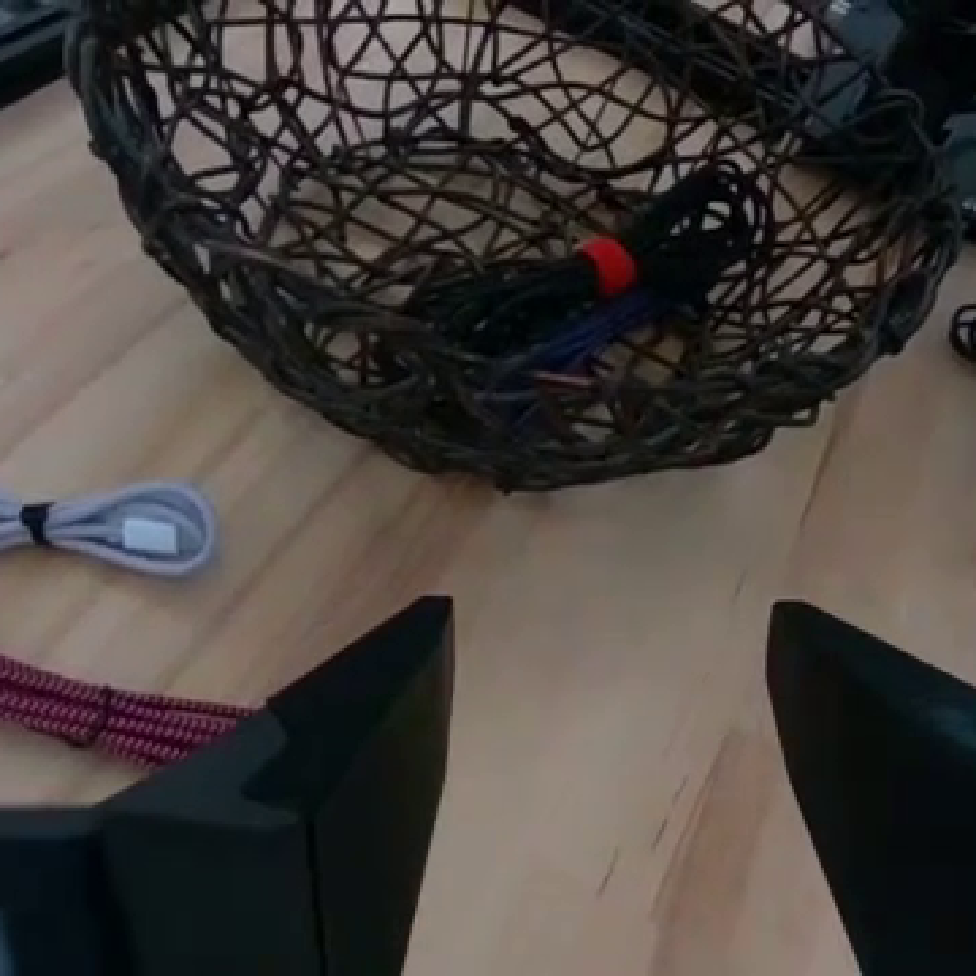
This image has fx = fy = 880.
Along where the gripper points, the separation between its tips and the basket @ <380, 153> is 0.364m.
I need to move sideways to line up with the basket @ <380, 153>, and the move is 0.093m to the left.
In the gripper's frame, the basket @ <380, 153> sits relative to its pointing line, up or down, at 0.067m up.
